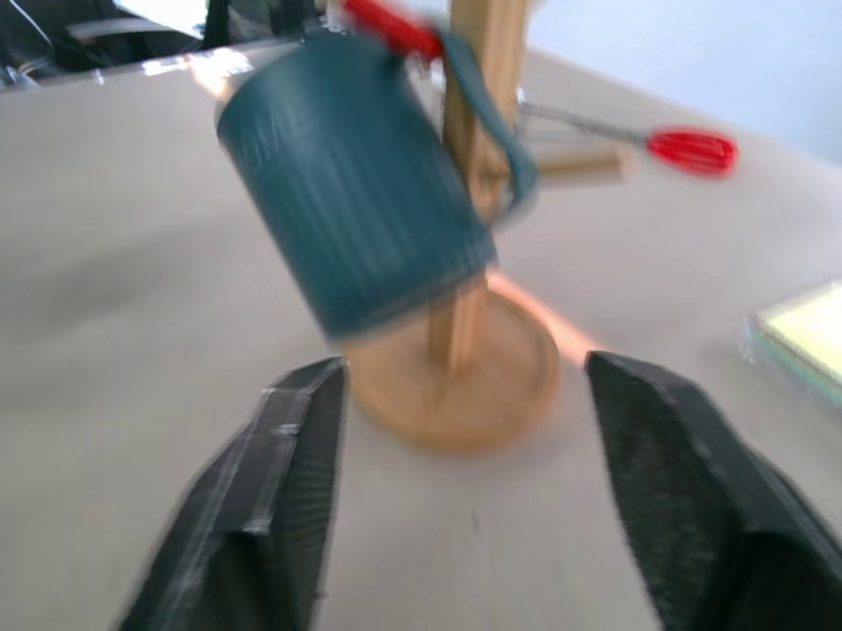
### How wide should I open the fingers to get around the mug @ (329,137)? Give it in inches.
2.6

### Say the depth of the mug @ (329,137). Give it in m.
0.164

